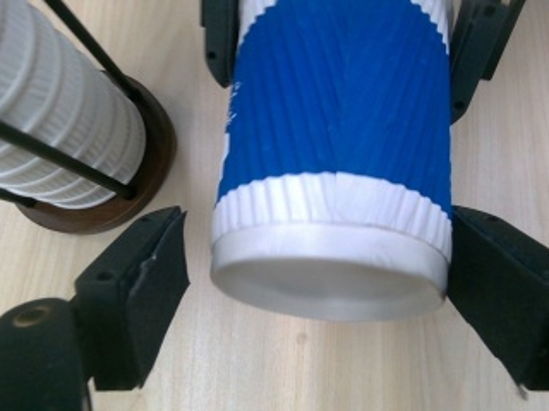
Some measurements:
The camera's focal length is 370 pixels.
<question>Looking at this photo, what's the depth of pixel 143,348?
A. 2.1 centimetres
B. 3.9 centimetres
C. 1.1 centimetres
D. 7.5 centimetres</question>
<answer>D. 7.5 centimetres</answer>
<question>Distance of pixel 283,351 from camera < 10 centimetres?
A. No
B. Yes</question>
<answer>A. No</answer>
<question>Report the depth value at pixel 253,52.
A. 10.5 centimetres
B. 16.6 centimetres</question>
<answer>A. 10.5 centimetres</answer>
<question>Give me the direct distance from pixel 409,154 to pixel 153,374.
A. 9.4 centimetres
B. 19.0 centimetres
C. 4.6 centimetres</question>
<answer>B. 19.0 centimetres</answer>
<question>What depth does the camera see pixel 153,374 at?
A. 20.5 centimetres
B. 30.8 centimetres</question>
<answer>A. 20.5 centimetres</answer>
<question>Which of the two, pixel 165,148 or pixel 409,154, is further from the camera?
A. pixel 165,148
B. pixel 409,154</question>
<answer>A. pixel 165,148</answer>
